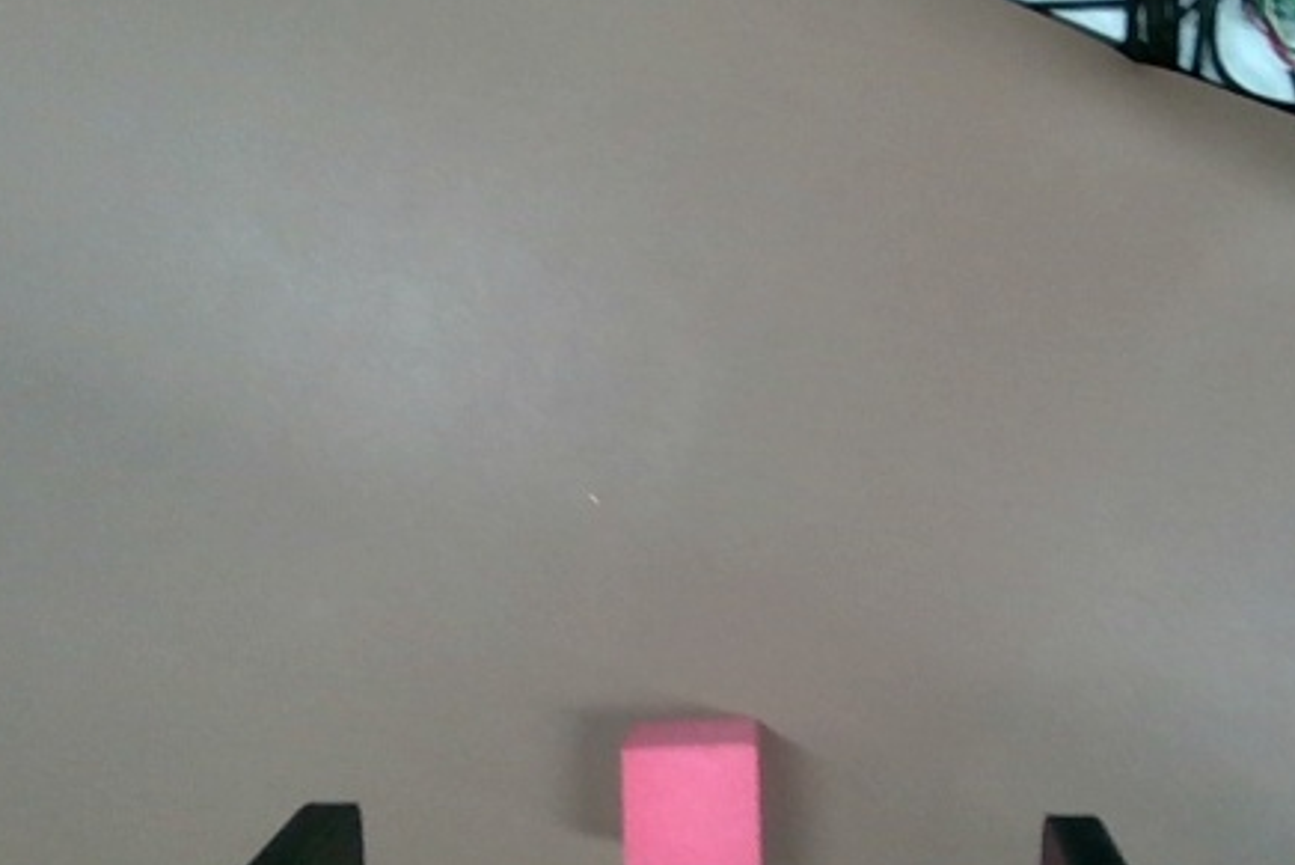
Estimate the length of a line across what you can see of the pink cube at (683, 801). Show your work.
Physical span ≈ 5.8 cm
Endpoints: (625, 803), (759, 799)
Span in pixels = sqrt((759 - 625)^2 + (803 - 799)^2) = 134 px
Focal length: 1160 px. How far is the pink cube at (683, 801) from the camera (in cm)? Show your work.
Depth = focal length * physical span / span in pixels = 1160 * 5.8 / 134 = 50.2 cm
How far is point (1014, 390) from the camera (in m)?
0.57
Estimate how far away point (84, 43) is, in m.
0.58
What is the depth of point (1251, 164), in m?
0.58
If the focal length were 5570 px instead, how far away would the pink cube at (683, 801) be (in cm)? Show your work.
Depth = focal length * physical span / span in pixels = 5570 * 5.8 / 134 = 241.1 cm
